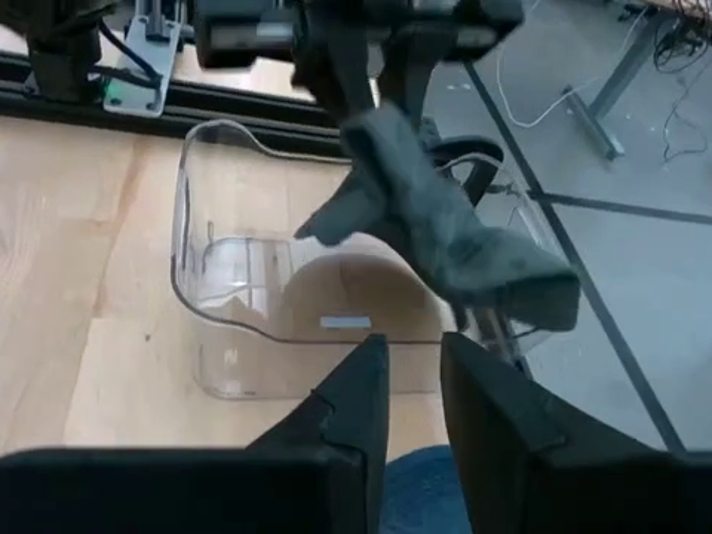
<question>The surface at (98, 30) further away than the surface at (462, 107)?</question>
<answer>no</answer>
<question>Which one is more in the foreground, the surface at (381, 113) or the surface at (426, 439)?</question>
<answer>surface at (381, 113)</answer>
<question>Find the distance between the surface at (582, 368) and the camera. In feet, please. Digits only.</question>
<answer>5</answer>
<question>how far away is the surface at (632, 393) from the camera in this shot
In feet, please. Digits only.</question>
<answer>5</answer>
